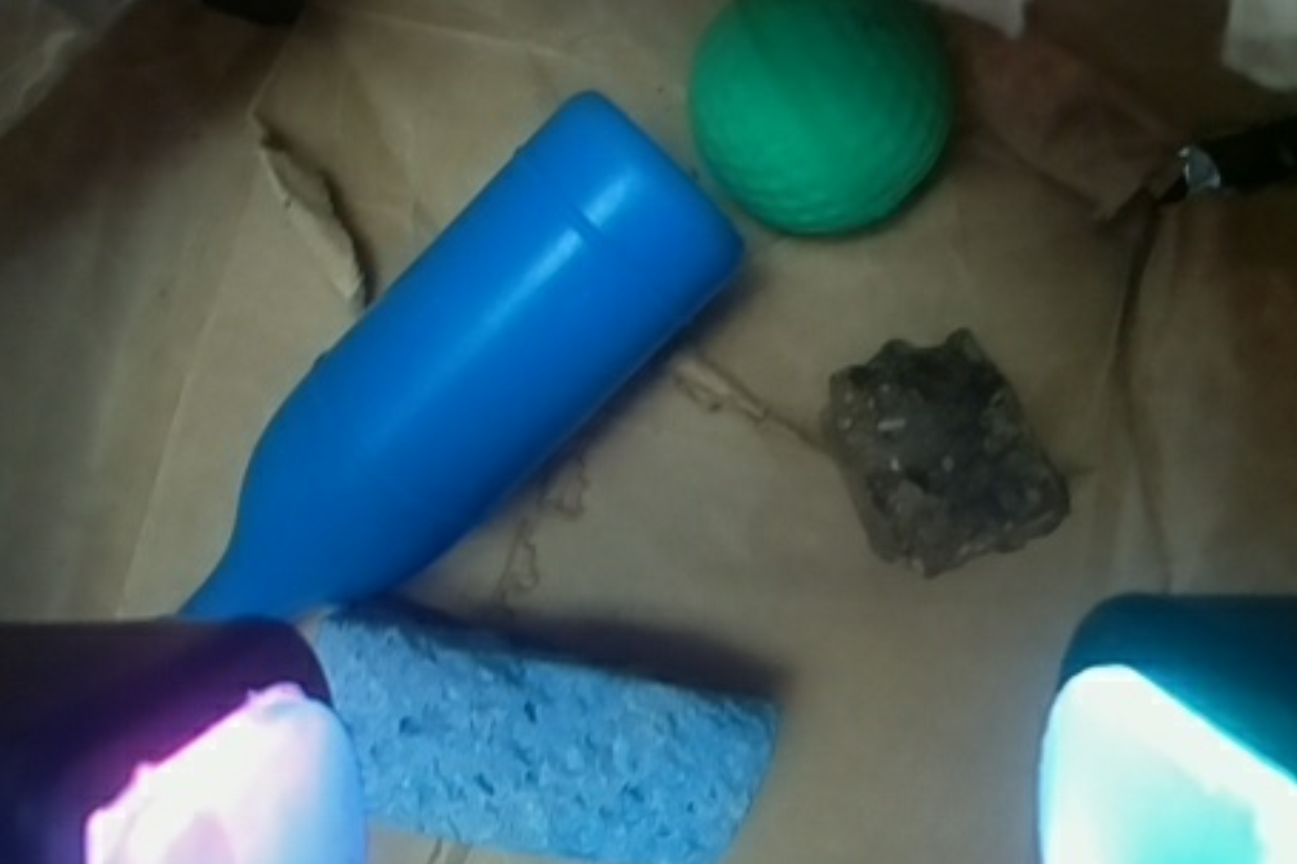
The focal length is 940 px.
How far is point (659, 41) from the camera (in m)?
0.158
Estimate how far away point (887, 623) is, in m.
0.149
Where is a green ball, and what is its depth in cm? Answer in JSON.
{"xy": [822, 75], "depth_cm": 13.4}
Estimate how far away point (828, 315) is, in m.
0.155
